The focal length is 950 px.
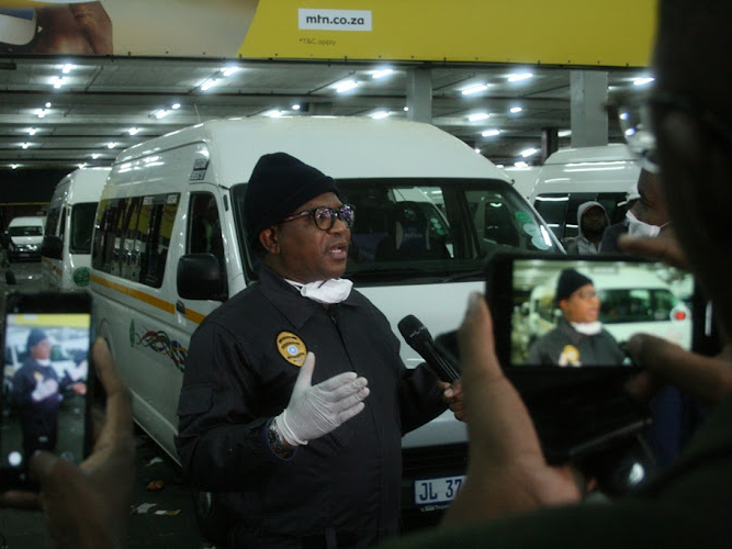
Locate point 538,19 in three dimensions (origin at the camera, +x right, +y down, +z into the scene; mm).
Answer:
(2142, -3172, 11889)

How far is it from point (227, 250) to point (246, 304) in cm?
217

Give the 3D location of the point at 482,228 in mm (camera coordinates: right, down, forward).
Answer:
(705, -276, 5796)

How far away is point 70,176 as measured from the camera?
1369 cm

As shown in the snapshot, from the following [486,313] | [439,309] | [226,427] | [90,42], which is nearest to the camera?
[486,313]

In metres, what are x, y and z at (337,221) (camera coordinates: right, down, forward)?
(-0.10, -0.19, 3.49)

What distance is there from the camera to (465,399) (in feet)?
3.42

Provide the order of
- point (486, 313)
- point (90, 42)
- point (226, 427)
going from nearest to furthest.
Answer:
point (486, 313)
point (226, 427)
point (90, 42)

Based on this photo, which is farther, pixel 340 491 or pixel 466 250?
pixel 466 250

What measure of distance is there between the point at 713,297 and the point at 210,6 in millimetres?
10375

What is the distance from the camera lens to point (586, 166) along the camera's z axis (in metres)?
13.0

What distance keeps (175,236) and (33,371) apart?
4.78 meters

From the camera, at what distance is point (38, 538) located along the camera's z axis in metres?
5.53

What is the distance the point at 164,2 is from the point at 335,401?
8.74m

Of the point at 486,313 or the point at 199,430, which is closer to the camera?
the point at 486,313

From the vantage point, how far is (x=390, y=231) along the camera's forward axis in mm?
5439

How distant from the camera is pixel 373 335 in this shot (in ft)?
10.3

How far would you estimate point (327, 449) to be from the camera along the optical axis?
9.29 ft

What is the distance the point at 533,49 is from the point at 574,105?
298 centimetres

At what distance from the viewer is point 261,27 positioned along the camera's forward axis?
1067cm

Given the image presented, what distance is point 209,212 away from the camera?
5.54 metres

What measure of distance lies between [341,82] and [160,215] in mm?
17125

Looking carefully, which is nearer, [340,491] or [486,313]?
[486,313]
